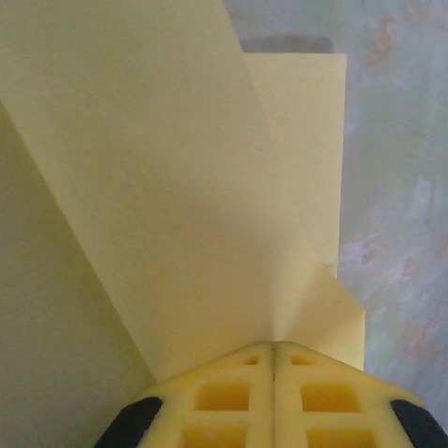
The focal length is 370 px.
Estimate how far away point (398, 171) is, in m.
0.11
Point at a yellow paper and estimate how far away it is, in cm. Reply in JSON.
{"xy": [130, 97], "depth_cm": 5.6}
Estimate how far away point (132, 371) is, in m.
0.07
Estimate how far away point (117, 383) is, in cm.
6.8
